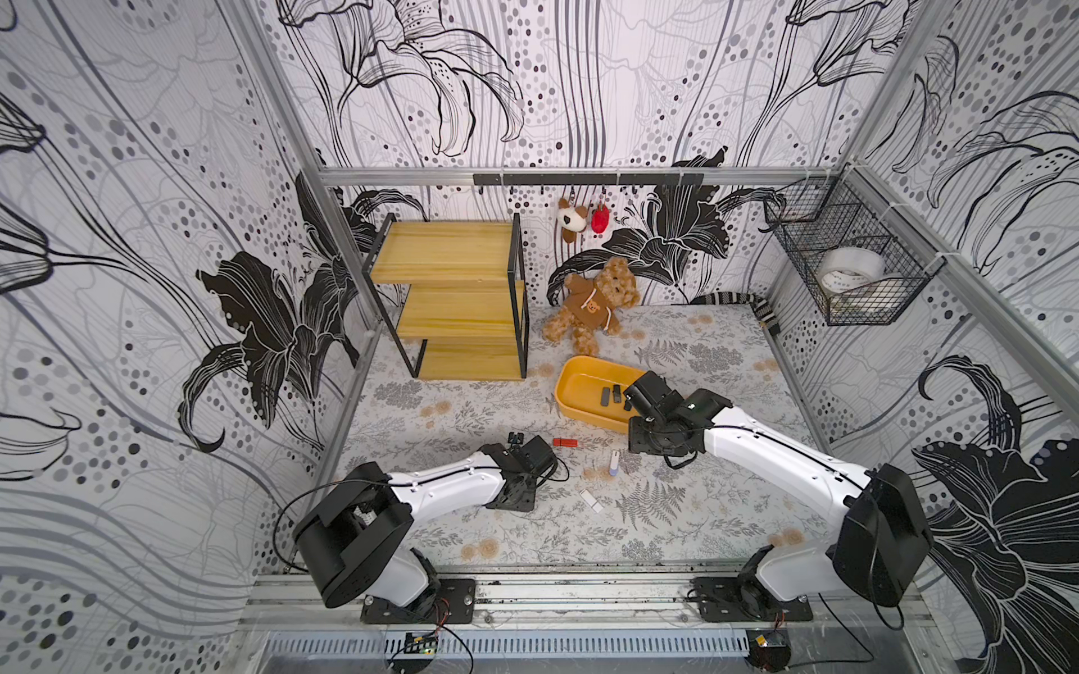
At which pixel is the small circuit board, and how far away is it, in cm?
(411, 642), 72.8 cm
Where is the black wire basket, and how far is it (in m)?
(861, 255), 0.726 m
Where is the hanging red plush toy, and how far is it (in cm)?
(601, 217), 95.9 cm
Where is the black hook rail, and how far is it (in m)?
(478, 178), 0.920 m
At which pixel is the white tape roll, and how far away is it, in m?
(839, 270), 0.794 m
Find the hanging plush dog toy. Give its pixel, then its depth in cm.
(573, 220), 96.3 cm
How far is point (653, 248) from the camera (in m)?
1.124
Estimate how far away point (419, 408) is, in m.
1.028
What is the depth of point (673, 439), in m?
0.605
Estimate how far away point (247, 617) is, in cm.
74.6
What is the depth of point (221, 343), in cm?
68.9
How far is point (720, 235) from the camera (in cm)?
109.0
